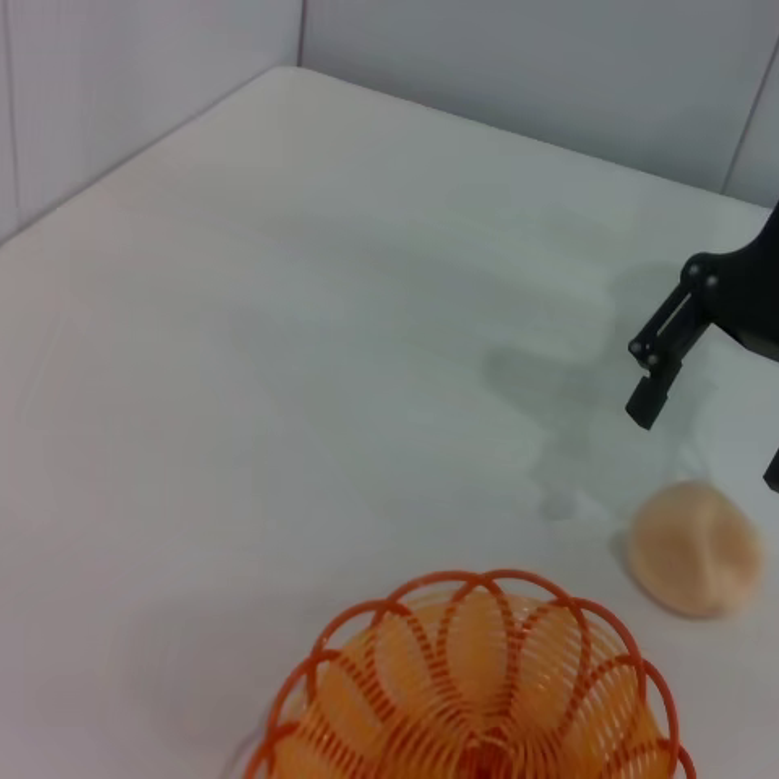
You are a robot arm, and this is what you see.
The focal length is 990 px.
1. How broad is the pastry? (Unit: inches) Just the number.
2.5
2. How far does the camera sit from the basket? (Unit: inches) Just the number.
15.0
